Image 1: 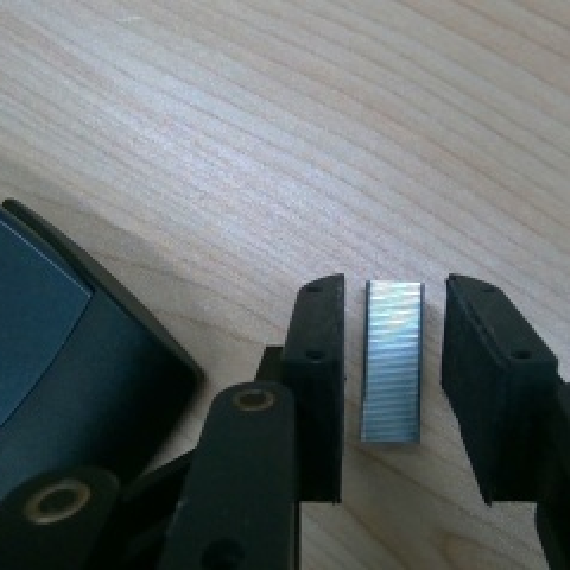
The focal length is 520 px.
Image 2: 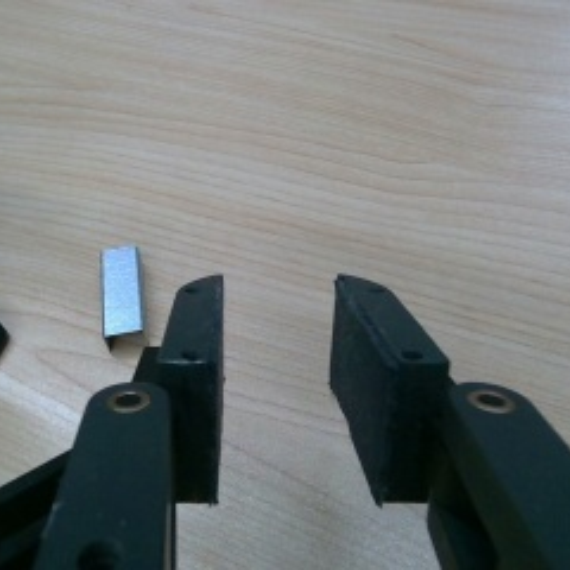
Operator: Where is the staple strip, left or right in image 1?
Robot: right
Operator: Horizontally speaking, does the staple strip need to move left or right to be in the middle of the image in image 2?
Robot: right
